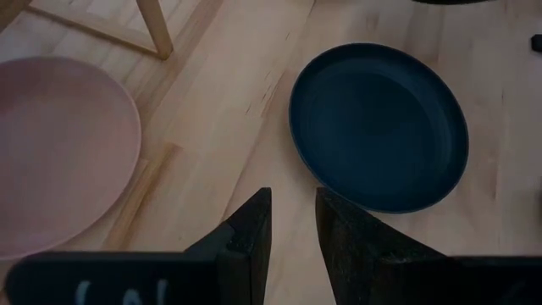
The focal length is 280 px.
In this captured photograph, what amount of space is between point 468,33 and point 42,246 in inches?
22.48

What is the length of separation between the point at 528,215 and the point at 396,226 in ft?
0.531

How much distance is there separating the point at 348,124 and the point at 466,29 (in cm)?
26.1

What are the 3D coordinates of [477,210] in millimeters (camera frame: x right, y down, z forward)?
(228, 61, 303)

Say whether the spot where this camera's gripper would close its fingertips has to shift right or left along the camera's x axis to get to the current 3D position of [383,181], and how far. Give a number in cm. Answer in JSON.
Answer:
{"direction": "right", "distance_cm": 10.7}

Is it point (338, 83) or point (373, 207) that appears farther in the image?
point (338, 83)

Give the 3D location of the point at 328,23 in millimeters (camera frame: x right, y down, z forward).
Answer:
(75, -178, 368)

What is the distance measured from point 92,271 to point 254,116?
0.281 m

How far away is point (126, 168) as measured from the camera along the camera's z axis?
272 mm

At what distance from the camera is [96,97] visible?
0.291 meters

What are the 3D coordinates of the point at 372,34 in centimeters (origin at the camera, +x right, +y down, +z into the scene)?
(13.5, -16.5, 37.0)

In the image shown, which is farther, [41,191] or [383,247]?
[41,191]

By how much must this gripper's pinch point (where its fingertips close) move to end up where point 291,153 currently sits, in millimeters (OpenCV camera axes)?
(10, -21, 190)

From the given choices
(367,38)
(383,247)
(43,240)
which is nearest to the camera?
(383,247)

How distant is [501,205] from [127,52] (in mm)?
466

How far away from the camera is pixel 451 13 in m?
0.402

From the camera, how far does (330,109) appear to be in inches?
12.27

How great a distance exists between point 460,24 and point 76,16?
0.513m

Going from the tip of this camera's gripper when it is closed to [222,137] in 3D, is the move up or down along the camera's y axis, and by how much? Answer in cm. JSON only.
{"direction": "up", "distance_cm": 3.8}

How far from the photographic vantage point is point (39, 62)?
10.94 inches

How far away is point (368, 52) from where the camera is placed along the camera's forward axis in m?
0.327

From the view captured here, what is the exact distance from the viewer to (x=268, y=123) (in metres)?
0.309

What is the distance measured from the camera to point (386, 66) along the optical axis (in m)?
0.332

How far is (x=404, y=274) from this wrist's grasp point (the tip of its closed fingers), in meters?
0.062

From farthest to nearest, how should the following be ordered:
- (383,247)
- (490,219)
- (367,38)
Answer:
(367,38) > (490,219) > (383,247)

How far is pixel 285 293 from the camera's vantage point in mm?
254
